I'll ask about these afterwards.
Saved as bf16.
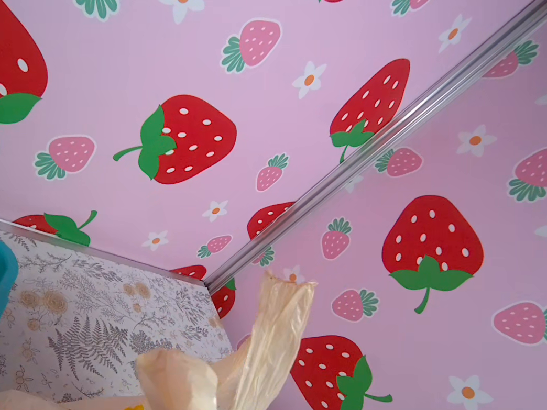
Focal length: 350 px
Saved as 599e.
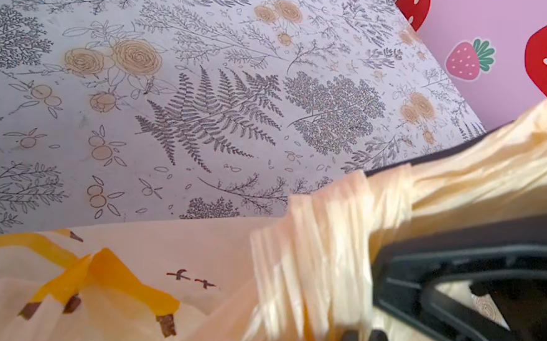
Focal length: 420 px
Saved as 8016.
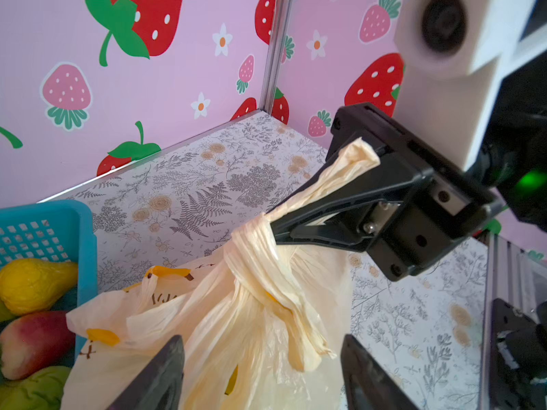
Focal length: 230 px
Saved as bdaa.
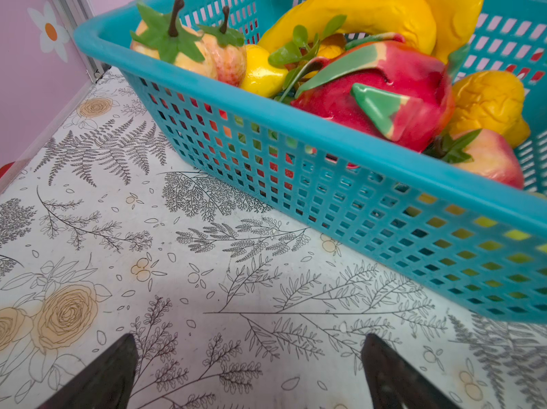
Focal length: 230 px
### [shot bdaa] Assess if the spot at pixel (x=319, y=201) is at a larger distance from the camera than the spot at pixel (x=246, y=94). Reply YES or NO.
YES

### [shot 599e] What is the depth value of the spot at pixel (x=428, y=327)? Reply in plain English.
Close to 10.5 centimeters.

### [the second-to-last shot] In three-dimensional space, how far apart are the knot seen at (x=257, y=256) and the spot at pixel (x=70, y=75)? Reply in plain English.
Best guess: 45.8 centimeters.

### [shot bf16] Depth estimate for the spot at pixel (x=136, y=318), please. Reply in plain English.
Close to 60.2 centimeters.

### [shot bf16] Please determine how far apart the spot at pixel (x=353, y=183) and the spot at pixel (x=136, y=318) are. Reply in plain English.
roughly 57.9 centimeters

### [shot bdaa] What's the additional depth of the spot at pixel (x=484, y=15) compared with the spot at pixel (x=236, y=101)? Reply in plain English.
13.1 centimeters farther.

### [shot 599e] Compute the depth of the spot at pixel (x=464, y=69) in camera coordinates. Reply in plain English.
About 67.4 centimeters from the camera.

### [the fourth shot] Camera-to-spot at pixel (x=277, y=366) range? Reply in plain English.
Around 13.5 centimeters.

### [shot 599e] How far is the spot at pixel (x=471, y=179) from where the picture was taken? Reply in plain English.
Approximately 11.3 centimeters.

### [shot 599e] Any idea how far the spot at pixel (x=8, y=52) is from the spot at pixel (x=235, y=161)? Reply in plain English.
It's about 18.1 centimeters.

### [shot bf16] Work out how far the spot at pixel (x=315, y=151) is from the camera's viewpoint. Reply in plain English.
I'd say 82.4 centimeters.

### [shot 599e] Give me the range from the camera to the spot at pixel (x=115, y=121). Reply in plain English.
That's 35.7 centimeters.

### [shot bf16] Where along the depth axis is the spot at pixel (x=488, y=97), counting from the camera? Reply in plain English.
Close to 83.7 centimeters.

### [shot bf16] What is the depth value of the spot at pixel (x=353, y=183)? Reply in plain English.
About 90.5 centimeters.

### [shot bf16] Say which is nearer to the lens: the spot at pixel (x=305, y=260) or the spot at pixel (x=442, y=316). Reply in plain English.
The spot at pixel (x=442, y=316) is closest.

